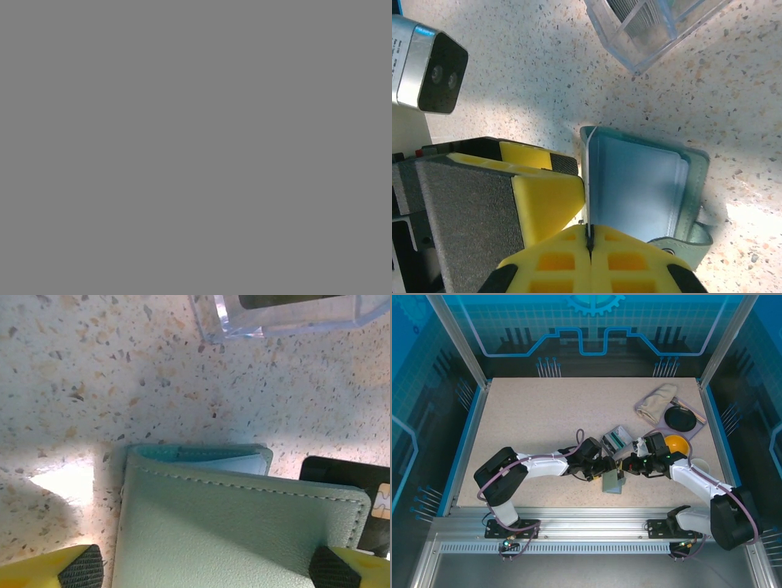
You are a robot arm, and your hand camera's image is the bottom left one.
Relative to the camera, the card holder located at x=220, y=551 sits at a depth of nine centimetres.
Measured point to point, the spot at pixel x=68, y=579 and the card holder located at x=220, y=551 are four centimetres apart.
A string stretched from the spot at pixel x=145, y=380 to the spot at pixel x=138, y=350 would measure one centimetre.
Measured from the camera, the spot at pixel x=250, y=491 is nine centimetres away.
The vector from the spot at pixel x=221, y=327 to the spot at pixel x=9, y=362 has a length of seven centimetres.
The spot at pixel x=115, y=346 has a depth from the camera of nine centimetres.
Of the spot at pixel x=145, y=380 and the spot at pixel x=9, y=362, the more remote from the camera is the spot at pixel x=145, y=380.
